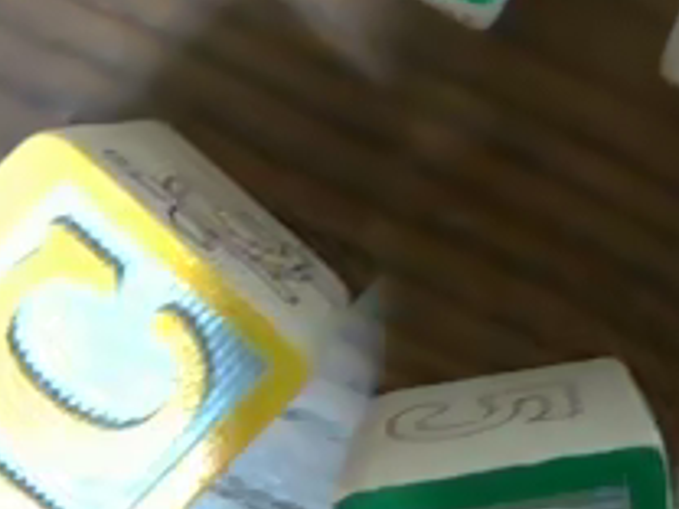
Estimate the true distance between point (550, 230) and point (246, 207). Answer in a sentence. In the real scene, point (550, 230) and point (246, 207) are separated by 33 mm, point to point.
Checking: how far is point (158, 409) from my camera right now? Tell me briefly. Point (158, 409) lies at roughly 94 mm from the camera.
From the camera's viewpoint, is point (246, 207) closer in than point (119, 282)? nope
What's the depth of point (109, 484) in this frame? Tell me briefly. Point (109, 484) lies at roughly 96 mm from the camera.
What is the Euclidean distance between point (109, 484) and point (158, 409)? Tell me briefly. As the crow flies, point (109, 484) to point (158, 409) is 8 mm.
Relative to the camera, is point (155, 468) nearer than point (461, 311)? yep
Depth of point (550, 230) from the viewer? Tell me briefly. The camera's distance to point (550, 230) comes out to 118 mm.
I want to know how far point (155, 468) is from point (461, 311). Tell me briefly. Point (155, 468) and point (461, 311) sit about 40 mm from each other.
